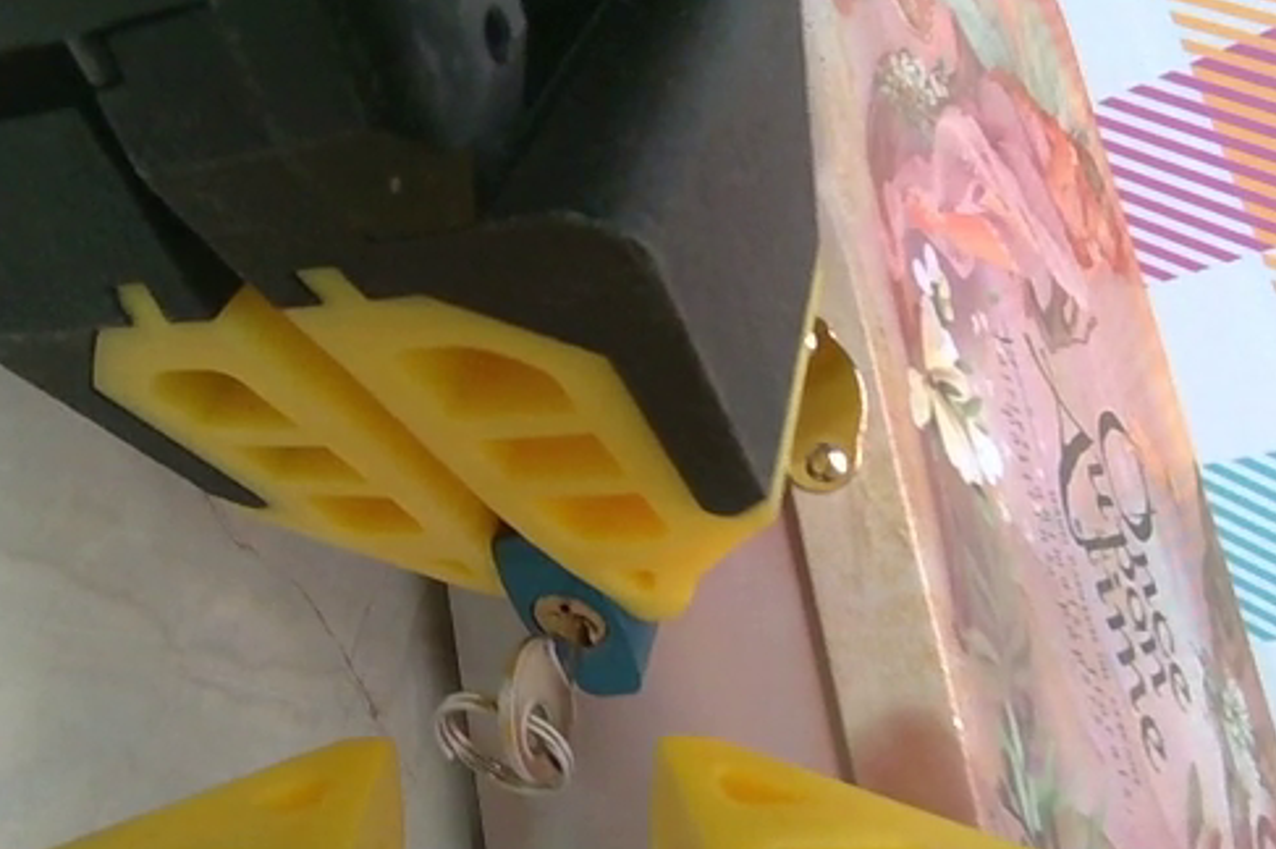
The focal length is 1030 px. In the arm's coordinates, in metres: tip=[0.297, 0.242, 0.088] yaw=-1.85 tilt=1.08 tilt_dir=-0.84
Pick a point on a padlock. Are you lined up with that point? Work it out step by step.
Padlock: at (575, 638)
Spot straight below the gripper: (152, 804)
Error right in the picture ≈ 0.009 m
Error up in the picture ≈ 0.015 m
Picture right, in the arm's axes = (cos(yaw), sin(yaw)) = (cos(-1.85), sin(-1.85)) = (-0.276, -0.961)
Picture up, in the arm's axes = (-sin(yaw), cos(yaw)) = (0.961, -0.276)
Move = error right · picture right + error up · picture up = 0.009 · (-0.276, -0.961) + 0.015 · (0.961, -0.276) = (0.012, -0.013) m
New position = tip + move = (0.297, 0.242) + (0.012, -0.013) = (0.309, 0.229) m
Length of the move = √(0.012² + (-0.013)²) = 0.018 m
Lined up (within 0.02 m)? 0.018 < 0.02, so yes
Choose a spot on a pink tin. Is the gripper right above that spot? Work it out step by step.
Pink tin: at (994, 428)
Spot straight below the gripper: (152, 804)
Error right in the picture ≈ 0.088 m
Error up in the picture ≈ 0.053 m
Picture right, in the arm's axes = (cos(yaw), sin(yaw)) = (cos(-1.85), sin(-1.85)) = (-0.276, -0.961)
Picture up, in the arm's axes = (-sin(yaw), cos(yaw)) = (0.961, -0.276)
Move = error right · picture right + error up · picture up = 0.088 · (-0.276, -0.961) + 0.053 · (0.961, -0.276) = (0.027, -0.099) m
New position = tip + move = (0.297, 0.242) + (0.027, -0.099) = (0.324, 0.143) m
Length of the move = √(0.027² + (-0.099)²) = 0.103 m
Lined up (within 0.02 m)? 0.103 ≥ 0.02, so no
